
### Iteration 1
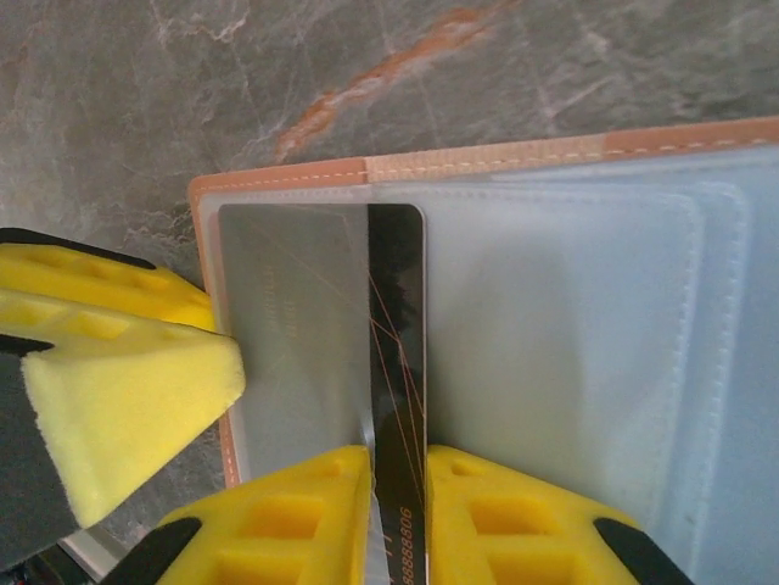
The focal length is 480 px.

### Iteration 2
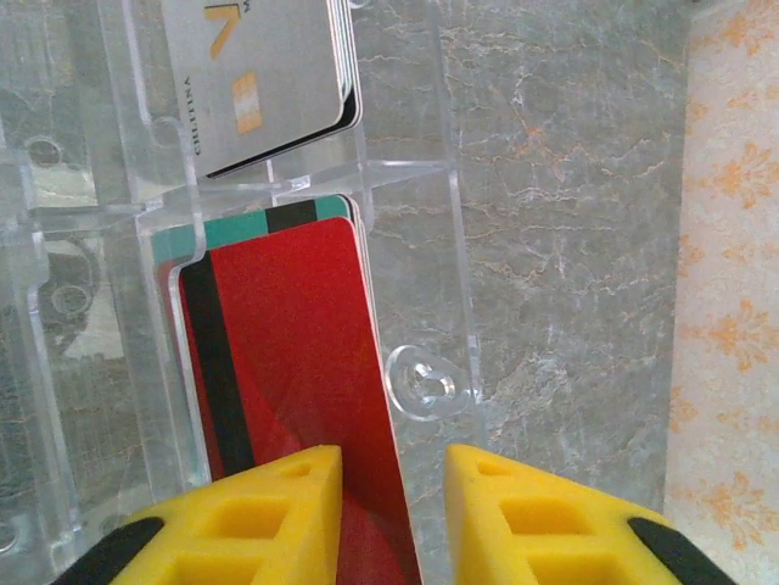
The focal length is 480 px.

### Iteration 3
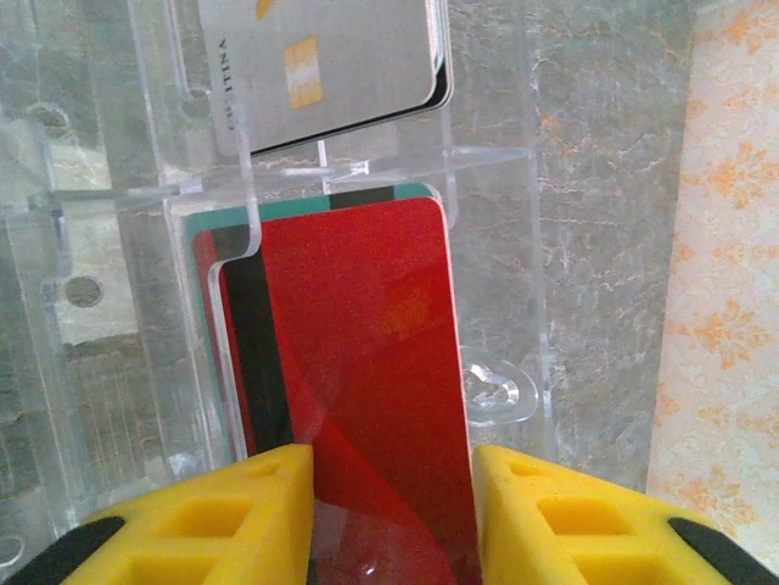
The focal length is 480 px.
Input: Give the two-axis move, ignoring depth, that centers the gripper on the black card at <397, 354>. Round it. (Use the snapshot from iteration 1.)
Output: 0 cm to the right, then 2 cm up
